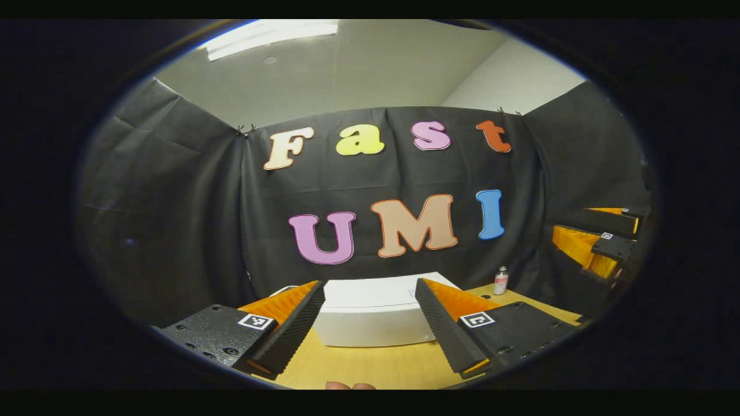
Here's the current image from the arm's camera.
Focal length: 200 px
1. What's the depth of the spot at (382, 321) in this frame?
37.3 centimeters.
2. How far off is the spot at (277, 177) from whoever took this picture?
79.2 centimeters.
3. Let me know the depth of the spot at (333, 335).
37.9 centimeters.
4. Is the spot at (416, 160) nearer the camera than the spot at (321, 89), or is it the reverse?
The spot at (416, 160).
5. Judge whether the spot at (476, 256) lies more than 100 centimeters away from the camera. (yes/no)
No.
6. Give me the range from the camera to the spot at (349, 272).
76.3 centimeters.
